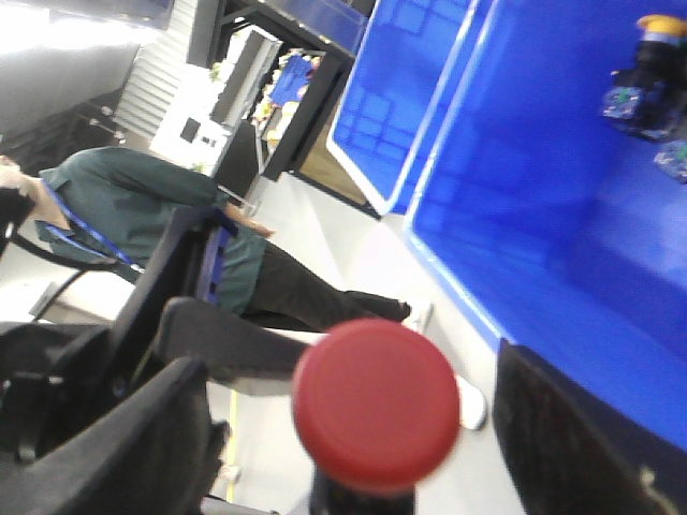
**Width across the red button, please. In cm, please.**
The red button is approximately 3.6 cm in width.

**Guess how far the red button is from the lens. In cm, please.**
Looking through the camera, the red button is about 11.5 cm away.

